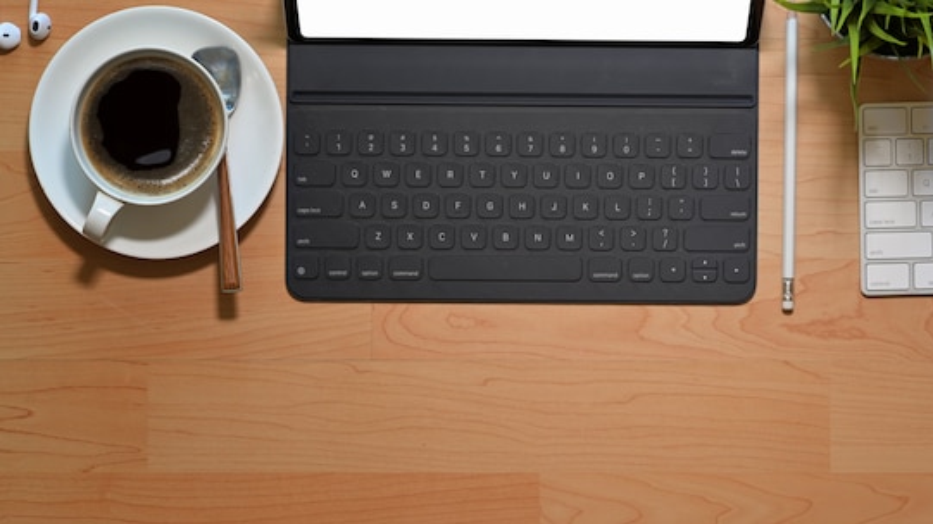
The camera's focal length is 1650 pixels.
Checking: how far is the white saucer from my camera right now (mm)? Roughly is fine. Write numbers in words. nine hundred sixty-five millimetres
how far away is the space bar key seen at (504, 269) from the camera in this shot
Give it in mm. Roughly is fine. Write numbers in words. nine hundred seventy-one millimetres
How far is the metal teaspoon from where the picture was taken (mm)? Roughly is fine. Write numbers in words. nine hundred fifty-three millimetres
Depth reading at the white stylus pencil (mm)? Roughly is fine. Write numbers in words. nine hundred seventy-one millimetres
What's the depth of the white coffee cup in this frame (mm)? Roughly is fine. Write numbers in words. nine hundred fifty millimetres
Now find how far the white saucer seen at (199, 205) is from the point at (247, 43). Give it in mm. Roughly is fine. Write numbers in words. ninety-nine millimetres
I'd like the distance from the camera to the point at (26, 261). Give it in mm. Roughly is fine. Write numbers in words. nine hundred seventy-five millimetres
How far apart, point to point, are the metal teaspoon seen at (225, 193) and the space bar key seen at (504, 269) (mm)? Roughly is fine. Write numbers in words. one hundred sixty-eight millimetres
